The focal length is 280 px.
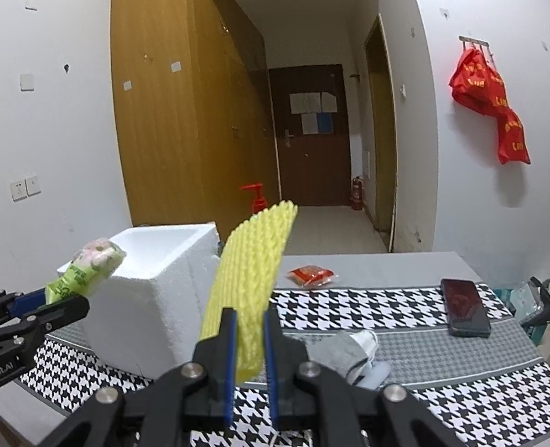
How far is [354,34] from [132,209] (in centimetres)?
324.1

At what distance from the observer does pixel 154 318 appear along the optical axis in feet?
0.864

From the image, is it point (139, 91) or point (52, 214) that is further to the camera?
point (139, 91)

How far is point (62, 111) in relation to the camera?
1075mm

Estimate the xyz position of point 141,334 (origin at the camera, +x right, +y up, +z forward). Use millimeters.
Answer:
(-153, -127, 277)

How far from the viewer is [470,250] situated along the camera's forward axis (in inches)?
50.94

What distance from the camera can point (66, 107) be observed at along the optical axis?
1099mm

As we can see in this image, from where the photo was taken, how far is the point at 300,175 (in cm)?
400.9

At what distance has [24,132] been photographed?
2.804ft

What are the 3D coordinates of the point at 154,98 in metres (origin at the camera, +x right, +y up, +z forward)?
(-0.699, 0.762, 1.443)

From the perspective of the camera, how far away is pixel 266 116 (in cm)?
338.9

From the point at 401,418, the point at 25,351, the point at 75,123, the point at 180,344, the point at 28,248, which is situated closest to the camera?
the point at 401,418

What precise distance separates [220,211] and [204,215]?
195 mm

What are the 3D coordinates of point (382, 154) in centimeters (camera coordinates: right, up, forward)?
(111.5, 71.3, 267.3)

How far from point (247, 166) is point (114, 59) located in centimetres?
147.5

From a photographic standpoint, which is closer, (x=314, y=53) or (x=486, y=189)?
(x=486, y=189)

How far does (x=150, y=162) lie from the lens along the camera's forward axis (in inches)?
62.07

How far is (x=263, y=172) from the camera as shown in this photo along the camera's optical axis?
314.2 centimetres

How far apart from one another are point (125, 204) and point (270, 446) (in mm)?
1785

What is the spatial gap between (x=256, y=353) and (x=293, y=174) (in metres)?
3.992

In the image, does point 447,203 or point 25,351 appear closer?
point 25,351

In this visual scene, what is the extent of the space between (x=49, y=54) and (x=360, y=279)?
1.711 metres

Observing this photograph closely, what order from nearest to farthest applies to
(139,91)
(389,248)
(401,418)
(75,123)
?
(401,418) → (75,123) → (139,91) → (389,248)
